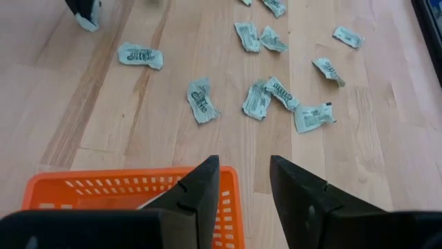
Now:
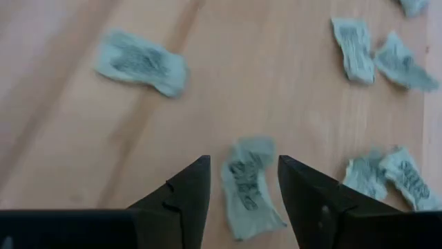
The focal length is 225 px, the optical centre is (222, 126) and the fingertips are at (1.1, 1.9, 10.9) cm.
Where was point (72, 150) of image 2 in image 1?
[117, 97]
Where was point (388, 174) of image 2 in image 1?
[267, 89]
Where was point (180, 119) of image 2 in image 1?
[164, 78]
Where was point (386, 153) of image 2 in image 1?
[267, 81]
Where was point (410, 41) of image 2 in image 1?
[278, 29]
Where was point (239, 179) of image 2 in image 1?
[196, 99]
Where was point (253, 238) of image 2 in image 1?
[207, 122]
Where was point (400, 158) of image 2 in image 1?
[273, 82]
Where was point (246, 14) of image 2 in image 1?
[188, 27]
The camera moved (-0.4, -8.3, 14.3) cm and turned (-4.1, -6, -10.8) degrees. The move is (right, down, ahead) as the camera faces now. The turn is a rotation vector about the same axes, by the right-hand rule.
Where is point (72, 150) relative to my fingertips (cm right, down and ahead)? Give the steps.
Same point in image 1: (117, 97)
Lens distortion: small
With the camera's turn undone = (117, 97) rotated by (4.1, 6, 10.8) degrees = (152, 65)
Parallax in y = 65 − 150 = -85 px
Pixels from centre = 65 − 126 = -61 px
Depth = (focal length × move down − pixels from centre × move ahead) ÷ parallax = (225 × (-8.3) − (-61) × 14.3) ÷ (-85) = (-1867.5 − (-872.3)) ÷ (-85) = -995.2 ÷ (-85) = 11.7 cm
Right of the camera = (x − centre x) × depth ÷ focal length = (72 − 222) × 11.7 ÷ 225 = -7.8 cm
Down from the camera = (y − centre y) × depth ÷ focal length = (150 − 126) × 11.7 ÷ 225 = 1.2 cm
Offset = (right, down, depth) − fingertips = (-7.8, 1.2, 11.7) − (1.1, 1.9, 10.9) = (-8.9, -0.7, 0.8) cm
Between the fingers? no
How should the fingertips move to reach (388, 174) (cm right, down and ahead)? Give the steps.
Same point in image 1: (267, 89)
Lens distortion: small
With the camera's turn undone = (267, 89) rotated by (4.1, 6, 10.8) degrees = (301, 83)
Parallax in y = 83 − 174 = -91 px
Pixels from centre = 83 − 126 = -43 px
Depth = (focal length × move down − pixels from centre × move ahead) ÷ parallax = (225 × (-8.3) − (-43) × 14.3) ÷ (-91) = (-1867.5 − (-614.9)) ÷ (-91) = -1252.6 ÷ (-91) = 13.8 cm
Right of the camera = (x − centre x) × depth ÷ focal length = (388 − 222) × 13.8 ÷ 225 = 10.2 cm
Down from the camera = (y − centre y) × depth ÷ focal length = (174 − 126) × 13.8 ÷ 225 = 2.9 cm
Offset = (right, down, depth) − fingertips = (10.2, 2.9, 13.8) − (1.1, 1.9, 10.9) = (9.1, 1.0, 2.9) cm
Between the fingers? no
